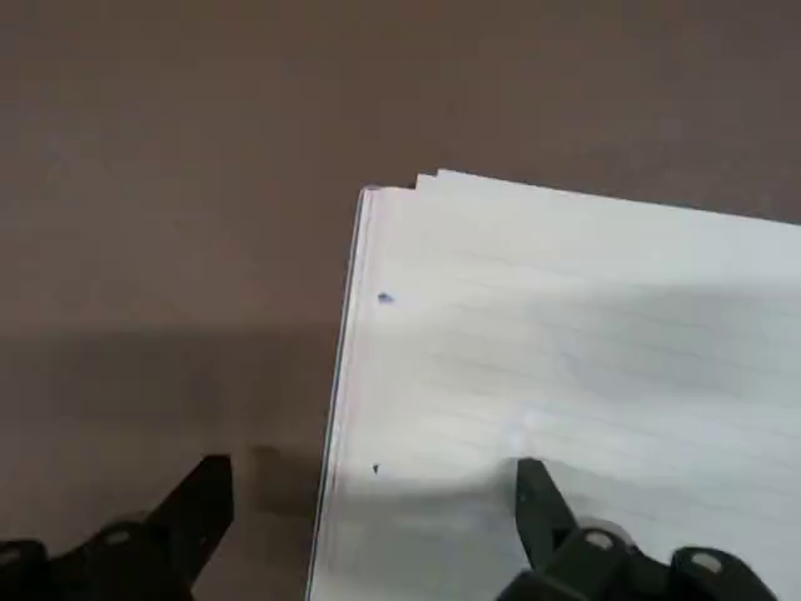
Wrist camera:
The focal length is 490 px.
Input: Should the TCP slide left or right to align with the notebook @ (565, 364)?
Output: For the notebook @ (565, 364), it's right.
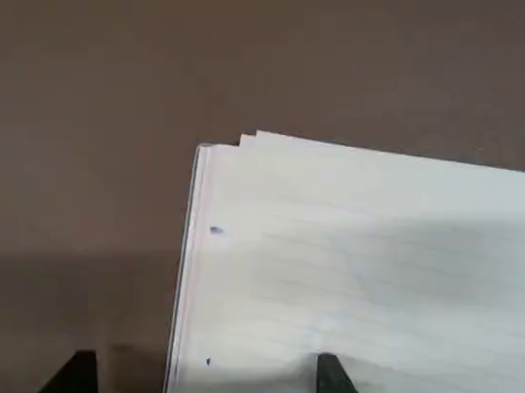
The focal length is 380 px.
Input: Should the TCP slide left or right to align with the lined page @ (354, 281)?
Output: For the lined page @ (354, 281), it's right.
